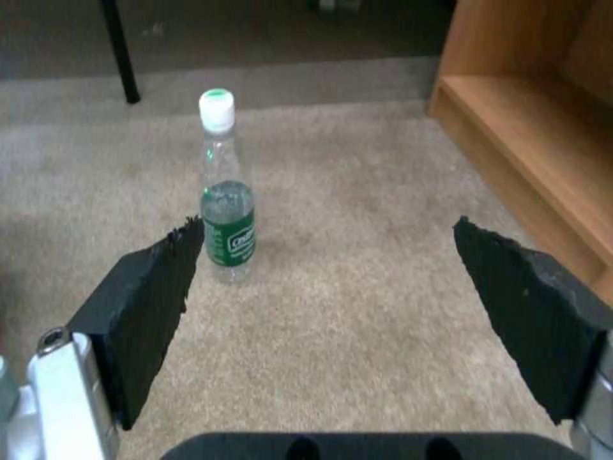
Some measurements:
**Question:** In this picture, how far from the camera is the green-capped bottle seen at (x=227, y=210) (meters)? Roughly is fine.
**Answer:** ~0.34 meters

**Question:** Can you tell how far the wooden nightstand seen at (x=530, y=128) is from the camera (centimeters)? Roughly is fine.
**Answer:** ~51 centimeters

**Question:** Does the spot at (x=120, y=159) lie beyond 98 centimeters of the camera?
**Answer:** nope

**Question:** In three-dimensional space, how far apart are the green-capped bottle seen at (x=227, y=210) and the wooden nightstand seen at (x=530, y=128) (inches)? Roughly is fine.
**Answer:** ~20 inches

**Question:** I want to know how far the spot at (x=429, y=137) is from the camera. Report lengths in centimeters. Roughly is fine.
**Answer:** ~62 centimeters

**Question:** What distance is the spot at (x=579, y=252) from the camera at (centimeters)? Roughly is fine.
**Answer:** ~40 centimeters

